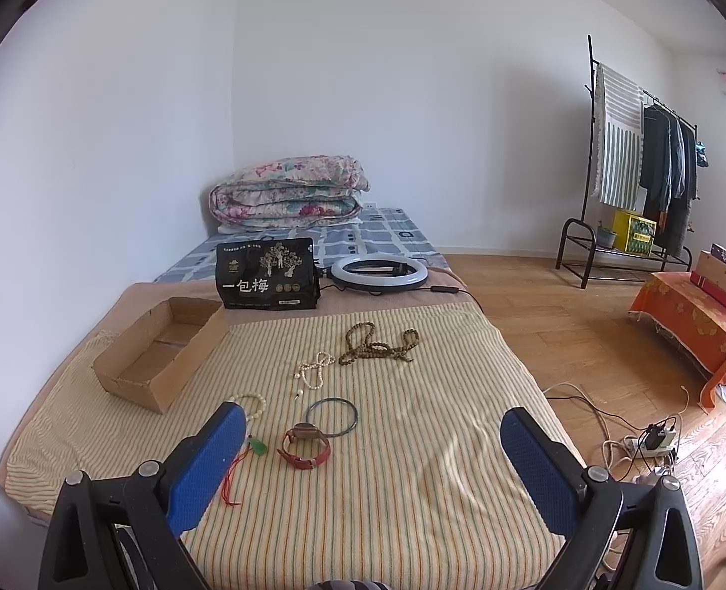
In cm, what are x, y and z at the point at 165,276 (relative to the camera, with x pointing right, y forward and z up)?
(-69.4, 92.5, 7.4)

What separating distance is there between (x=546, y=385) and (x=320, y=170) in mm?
1242

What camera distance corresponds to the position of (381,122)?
64.57 inches

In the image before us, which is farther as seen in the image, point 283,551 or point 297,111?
point 297,111

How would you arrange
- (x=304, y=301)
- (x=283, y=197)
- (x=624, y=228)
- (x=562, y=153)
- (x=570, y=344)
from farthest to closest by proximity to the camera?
(x=562, y=153), (x=624, y=228), (x=283, y=197), (x=570, y=344), (x=304, y=301)

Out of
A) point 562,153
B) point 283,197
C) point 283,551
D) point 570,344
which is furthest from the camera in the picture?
point 562,153

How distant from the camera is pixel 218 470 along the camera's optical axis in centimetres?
7.7

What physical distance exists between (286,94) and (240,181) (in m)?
0.745

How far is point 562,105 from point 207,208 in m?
2.359

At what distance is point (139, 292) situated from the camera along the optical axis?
29.27 inches

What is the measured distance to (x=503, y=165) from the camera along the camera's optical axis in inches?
69.27

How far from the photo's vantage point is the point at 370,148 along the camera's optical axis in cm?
170.9

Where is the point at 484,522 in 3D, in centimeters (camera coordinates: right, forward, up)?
(12.8, 24.1, -23.7)

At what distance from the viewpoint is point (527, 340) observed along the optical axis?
1.113m

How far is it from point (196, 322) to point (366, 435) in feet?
1.476

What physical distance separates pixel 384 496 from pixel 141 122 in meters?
1.217

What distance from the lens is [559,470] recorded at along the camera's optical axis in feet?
0.193

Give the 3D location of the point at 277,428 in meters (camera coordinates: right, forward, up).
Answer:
(-0.116, 0.374, -0.176)

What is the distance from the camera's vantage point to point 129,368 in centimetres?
45.1

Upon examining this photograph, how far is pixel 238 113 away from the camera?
1.542 meters

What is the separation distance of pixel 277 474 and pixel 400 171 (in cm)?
179.3

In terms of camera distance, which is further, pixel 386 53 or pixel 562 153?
pixel 562 153

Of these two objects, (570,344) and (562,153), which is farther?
(562,153)
